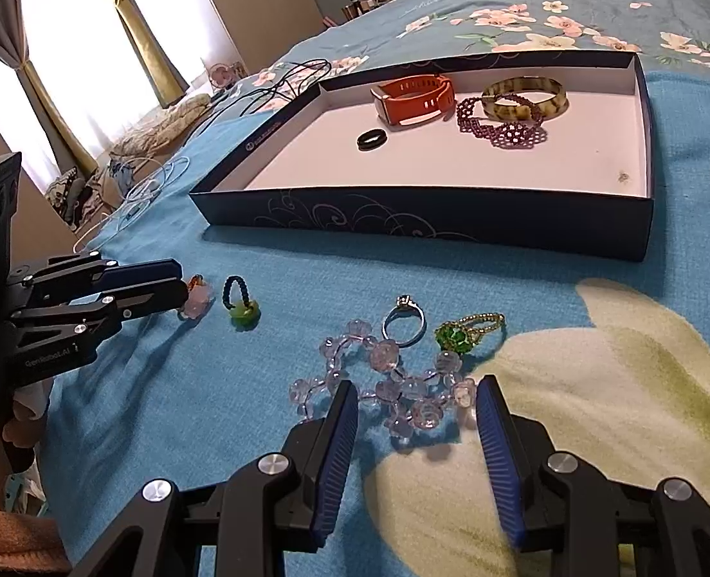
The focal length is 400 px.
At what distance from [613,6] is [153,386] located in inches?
43.80

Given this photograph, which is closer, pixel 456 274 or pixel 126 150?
pixel 456 274

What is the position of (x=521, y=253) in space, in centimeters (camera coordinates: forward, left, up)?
(15.6, -7.0, 1.5)

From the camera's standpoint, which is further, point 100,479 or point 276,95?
point 276,95

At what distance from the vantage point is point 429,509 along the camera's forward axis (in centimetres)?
10.6

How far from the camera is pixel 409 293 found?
168 mm

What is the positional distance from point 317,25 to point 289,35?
29.5 cm

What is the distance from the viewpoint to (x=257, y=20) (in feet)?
7.03

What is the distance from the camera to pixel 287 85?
927 mm

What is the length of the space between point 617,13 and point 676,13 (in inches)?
7.50

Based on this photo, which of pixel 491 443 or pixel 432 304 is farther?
pixel 432 304

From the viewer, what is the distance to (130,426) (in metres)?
0.19

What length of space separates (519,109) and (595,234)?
133 millimetres

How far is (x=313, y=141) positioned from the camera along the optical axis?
1.078 ft

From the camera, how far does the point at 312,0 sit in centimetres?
237.7

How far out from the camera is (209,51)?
7.308ft

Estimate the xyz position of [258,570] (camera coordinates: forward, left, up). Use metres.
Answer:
(0.051, 0.018, -0.045)
